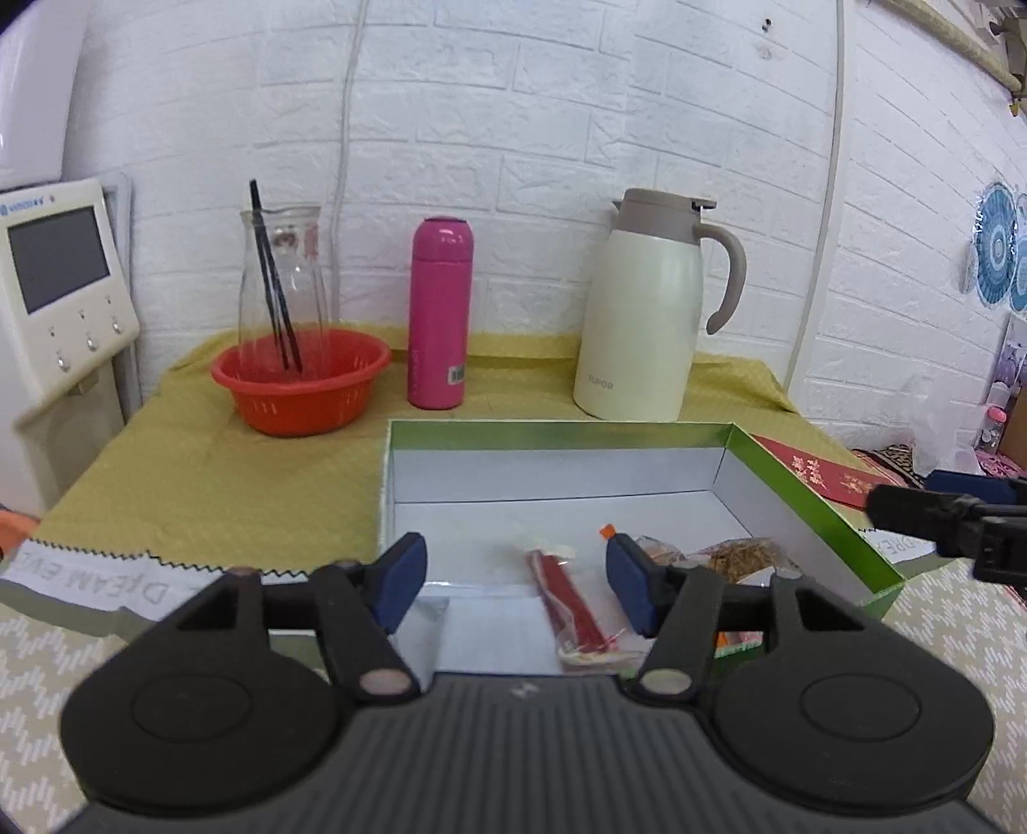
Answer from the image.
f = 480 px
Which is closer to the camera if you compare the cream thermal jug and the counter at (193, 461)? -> counter
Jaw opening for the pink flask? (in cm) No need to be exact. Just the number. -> 6
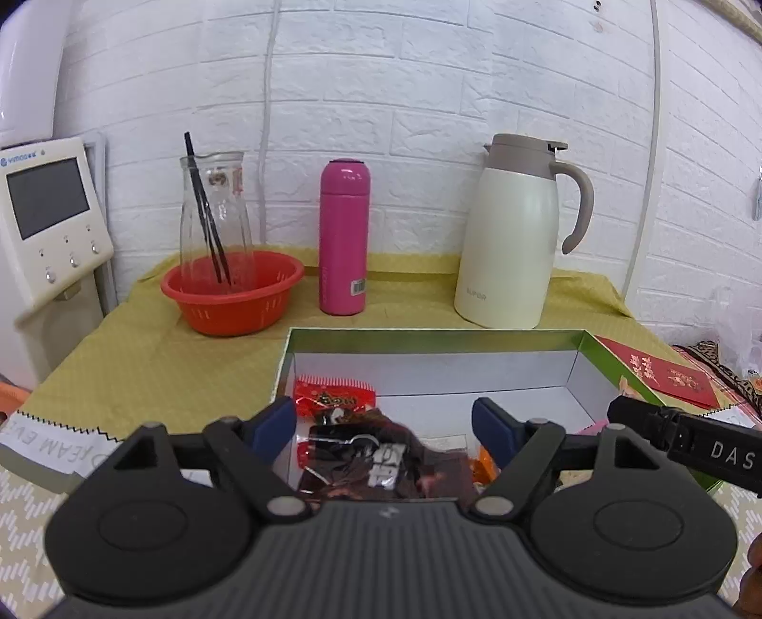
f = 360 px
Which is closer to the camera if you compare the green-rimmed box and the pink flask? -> green-rimmed box
